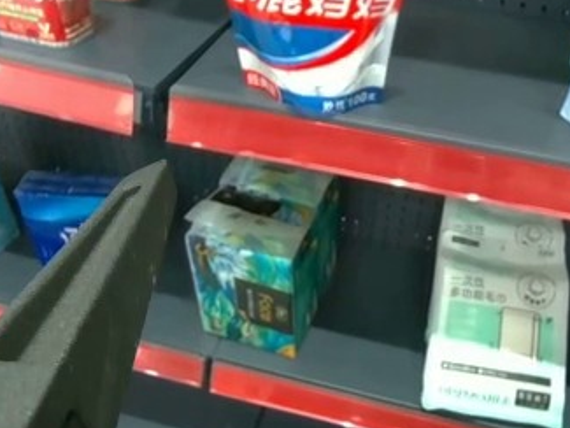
How far is the spot at pixel (546, 0) located from the spot at pixel (320, 58)?
Options: 33.7 centimetres | 8.0 centimetres | 3.9 centimetres | 16.4 centimetres
33.7 centimetres

If I'm looking through this camera, how far away is the spot at pixel (211, 339)?
Options: 77.0 centimetres | 9.6 centimetres | 19.2 centimetres | 38.5 centimetres
77.0 centimetres

Quick one: the spot at pixel (400, 234) nearer the lens than the spot at pixel (546, 0)?
Options: No | Yes
No

Distance to the spot at pixel (67, 155) exceeds distance to the spot at pixel (48, 4) by how much?
Options: 41.2 centimetres | 84.5 centimetres
41.2 centimetres

How far off is the spot at pixel (320, 58) from whoever took this picture?
Options: 26.2 centimetres | 78.9 centimetres | 45.5 centimetres | 15.1 centimetres
45.5 centimetres

Where along the depth axis is the spot at pixel (334, 285), counting from the camera?
Options: 84.4 centimetres | 49.3 centimetres
84.4 centimetres

